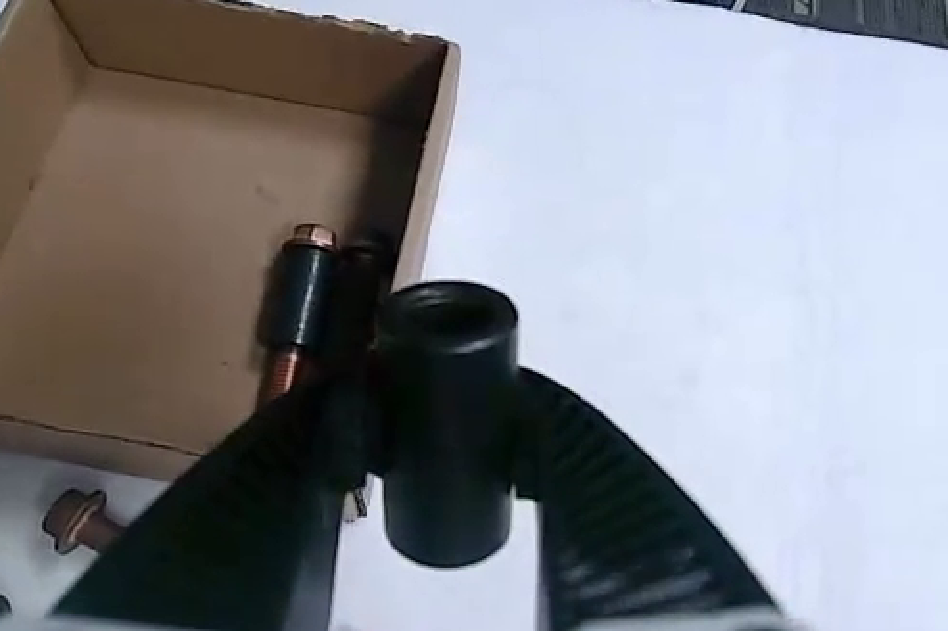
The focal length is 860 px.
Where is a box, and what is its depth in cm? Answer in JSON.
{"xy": [144, 135], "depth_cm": 33.5}
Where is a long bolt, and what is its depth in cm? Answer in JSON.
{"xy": [77, 520], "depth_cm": 25.5}
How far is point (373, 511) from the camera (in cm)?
27.5
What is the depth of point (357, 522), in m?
0.272
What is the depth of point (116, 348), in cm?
29.6
